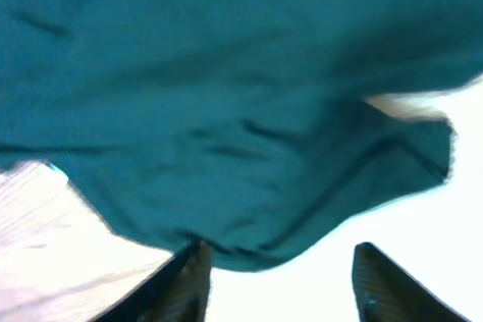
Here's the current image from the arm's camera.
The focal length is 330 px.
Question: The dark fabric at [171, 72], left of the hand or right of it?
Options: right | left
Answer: left

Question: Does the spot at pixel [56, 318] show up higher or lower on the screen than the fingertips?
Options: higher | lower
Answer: lower

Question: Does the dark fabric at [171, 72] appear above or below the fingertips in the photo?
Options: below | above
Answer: above

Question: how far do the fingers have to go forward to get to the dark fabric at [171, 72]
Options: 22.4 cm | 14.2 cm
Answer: 22.4 cm

